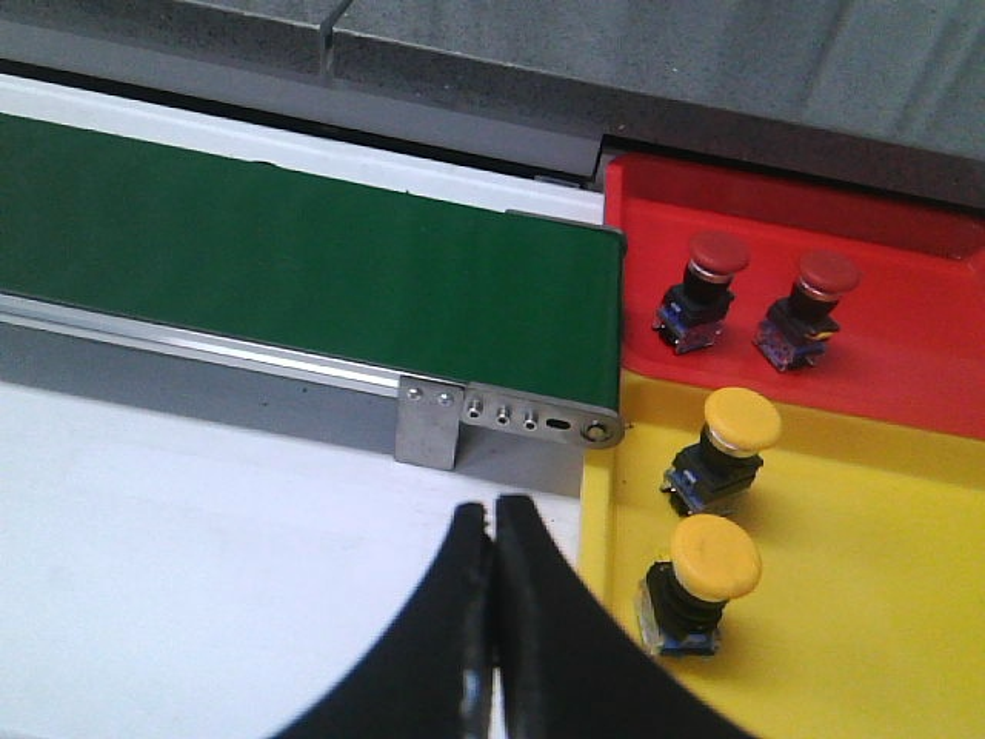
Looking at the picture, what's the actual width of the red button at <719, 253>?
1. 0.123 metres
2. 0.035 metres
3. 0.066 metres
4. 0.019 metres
2
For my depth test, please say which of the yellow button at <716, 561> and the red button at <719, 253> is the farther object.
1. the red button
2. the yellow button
1
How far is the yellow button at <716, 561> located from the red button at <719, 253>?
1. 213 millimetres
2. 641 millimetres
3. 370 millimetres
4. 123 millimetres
1
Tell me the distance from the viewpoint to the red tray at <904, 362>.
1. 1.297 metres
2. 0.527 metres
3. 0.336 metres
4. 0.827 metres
2
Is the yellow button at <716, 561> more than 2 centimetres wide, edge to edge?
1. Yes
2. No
1
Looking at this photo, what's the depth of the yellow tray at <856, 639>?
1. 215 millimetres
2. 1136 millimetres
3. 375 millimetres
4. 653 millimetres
3
